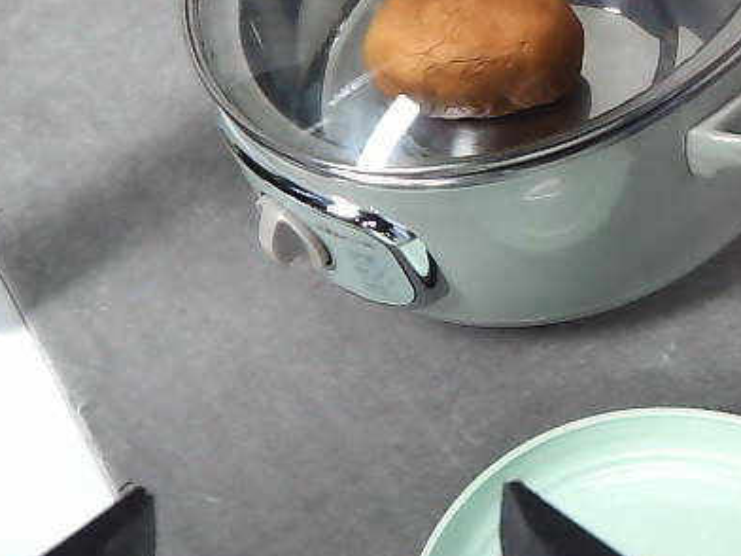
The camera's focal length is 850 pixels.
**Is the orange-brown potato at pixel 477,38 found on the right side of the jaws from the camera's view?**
Yes.

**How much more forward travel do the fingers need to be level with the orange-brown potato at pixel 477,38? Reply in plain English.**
Along the gripper's pointing direction, the orange-brown potato at pixel 477,38 lies ahead of the fingertips by 254 mm.

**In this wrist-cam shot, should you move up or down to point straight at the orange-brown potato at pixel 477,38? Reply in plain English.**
Aiming the end effector at the orange-brown potato at pixel 477,38 requires, in the camera image, a move up.

